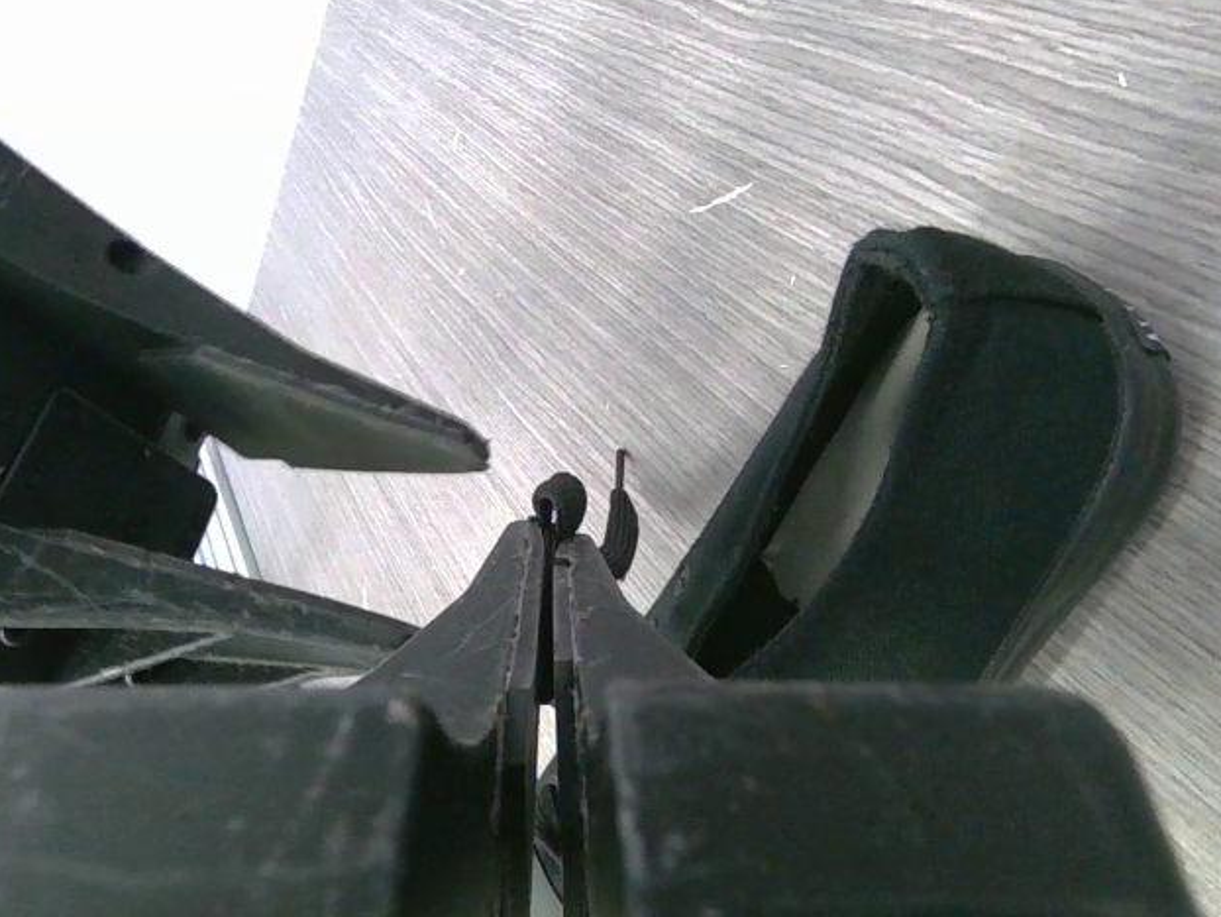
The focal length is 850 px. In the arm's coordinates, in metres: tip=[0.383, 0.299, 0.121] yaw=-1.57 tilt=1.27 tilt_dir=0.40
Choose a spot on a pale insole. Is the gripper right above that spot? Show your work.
Pale insole: at (813, 539)
Where the gripper would land: (732, 556)
Offset right in the image ≈ 0.016 m
Offset up in the image ≈ 0.003 m
Image right, in the arm's axes = (cos(yaw), sin(yaw)) = (cos(-1.57), sin(-1.57)) = (0.001, -1.000)
Image up, in the arm's axes = (-sin(yaw), cos(yaw)) = (1.000, 0.001)
Move = offset right × image right + offset up × image up = 0.016 × (0.001, -1.000) + 0.003 × (1.000, 0.001) = (0.003, -0.016) m
Goal = tip + move = (0.383, 0.299) + (0.003, -0.016) = (0.386, 0.283) m
Distance to move = √(0.003² + (-0.016)²) = 0.016 m
Lined up (within 0.02 m)? 0.016 < 0.02, so yes
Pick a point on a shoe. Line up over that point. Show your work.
Shoe: at (945, 489)
Where the gripper would land: (732, 556)
Offset right in the image ≈ 0.046 m
Offset up in the image ≈ 0.009 m
Image right, in the arm's axes = (cos(yaw), sin(yaw)) = (cos(-1.57), sin(-1.57)) = (0.001, -1.000)
Image up, in the arm's axes = (-sin(yaw), cos(yaw)) = (1.000, 0.001)
Move = offset right × image right + offset up × image up = 0.046 × (0.001, -1.000) + 0.009 × (1.000, 0.001) = (0.009, -0.046) m
Goal = tip + move = (0.383, 0.299) + (0.009, -0.046) = (0.392, 0.253) m
Distance to move = √(0.009² + (-0.046)²) = 0.047 m
Lined up before moving (within 0.02 m)? 0.047 ≥ 0.02, so no
